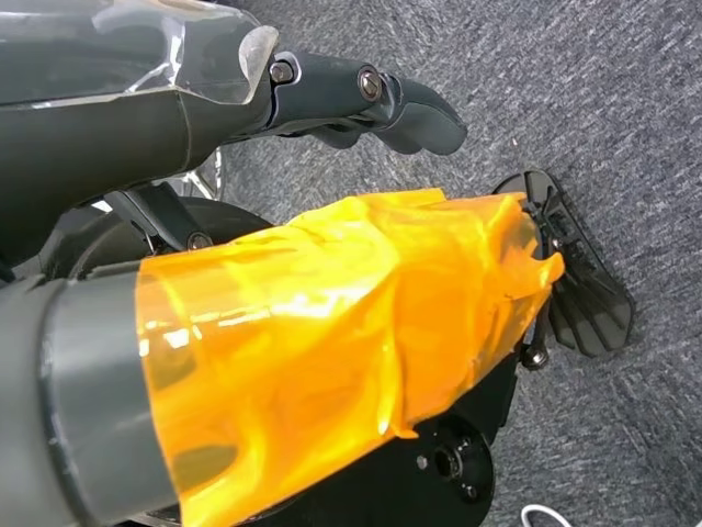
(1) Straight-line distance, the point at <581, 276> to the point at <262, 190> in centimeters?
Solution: 54.5 cm
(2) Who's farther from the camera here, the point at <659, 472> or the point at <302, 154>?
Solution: the point at <302, 154>
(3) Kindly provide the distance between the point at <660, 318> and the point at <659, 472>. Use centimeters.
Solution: 15.8 cm
